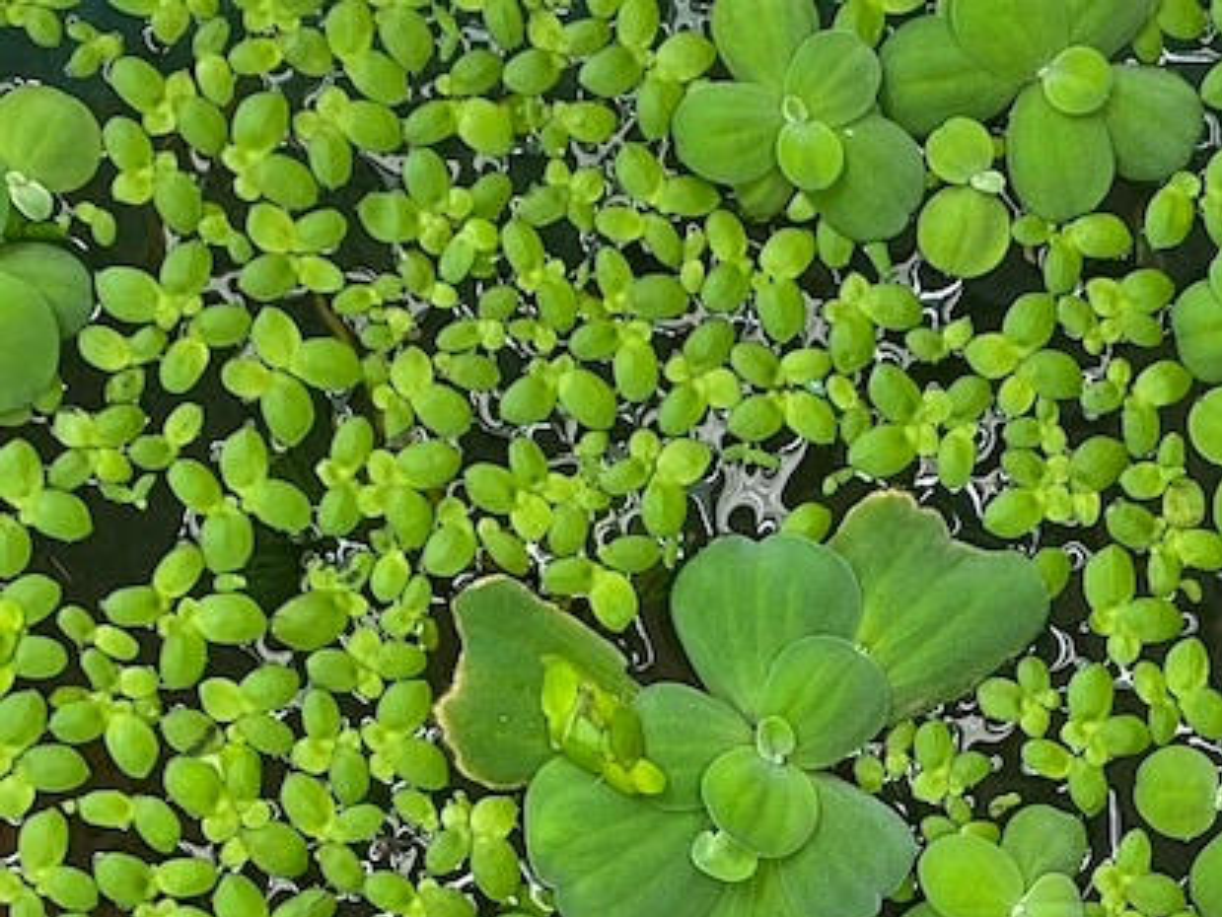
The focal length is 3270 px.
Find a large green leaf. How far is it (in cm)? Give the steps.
Location: (933, 601)
Opposite edges: (856, 504), (992, 670)
Size in pixels = √((992 − 856)² + (670 − 504)²) = 215 px
Real size ≈ 1.9 cm
Distance from the camera = focal length × real size ÷ size in pixels = 3270 × 1.9 ÷ 215 = 28.9 cm
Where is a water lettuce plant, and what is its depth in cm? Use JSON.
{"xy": [764, 773], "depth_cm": 27.5}
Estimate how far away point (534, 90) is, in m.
0.285
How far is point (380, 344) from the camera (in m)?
0.283
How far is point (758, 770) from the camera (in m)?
0.275
